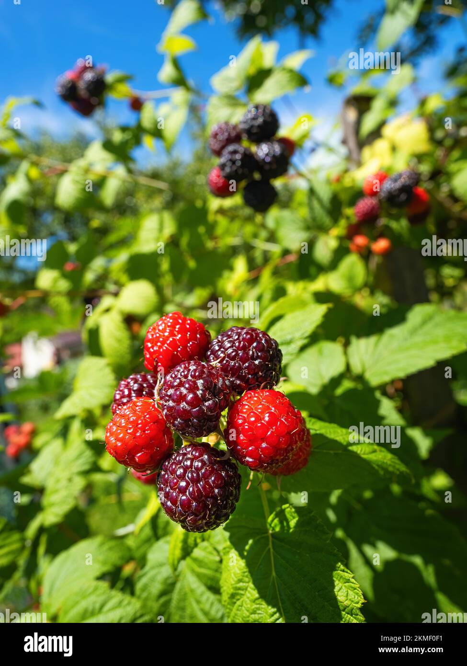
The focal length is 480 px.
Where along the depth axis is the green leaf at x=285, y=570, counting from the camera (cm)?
Roughly 8.9 cm from the viewpoint.
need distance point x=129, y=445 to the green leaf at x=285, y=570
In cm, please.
3.8 cm
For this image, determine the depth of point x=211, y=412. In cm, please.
Close to 8.1 cm.
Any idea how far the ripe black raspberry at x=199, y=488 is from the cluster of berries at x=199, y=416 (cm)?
The distance is about 1.2 cm.
